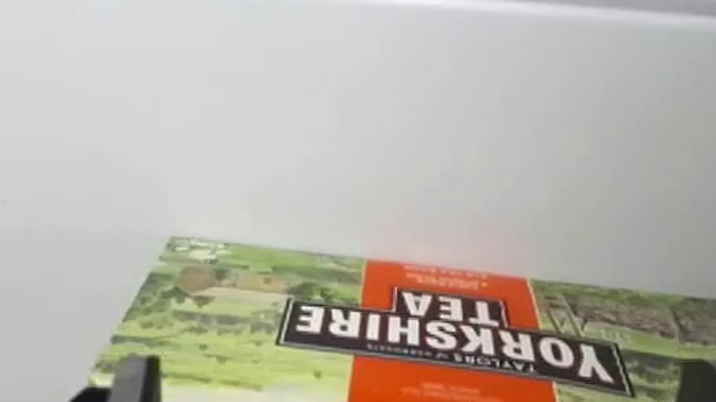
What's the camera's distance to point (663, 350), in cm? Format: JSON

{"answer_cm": 38.2}

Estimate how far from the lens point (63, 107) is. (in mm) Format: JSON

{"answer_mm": 420}

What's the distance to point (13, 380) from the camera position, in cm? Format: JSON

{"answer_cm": 48.1}

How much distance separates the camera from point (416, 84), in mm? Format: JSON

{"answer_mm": 405}

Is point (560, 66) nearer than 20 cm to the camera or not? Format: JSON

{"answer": false}

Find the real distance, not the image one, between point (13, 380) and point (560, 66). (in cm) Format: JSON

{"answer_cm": 29.7}

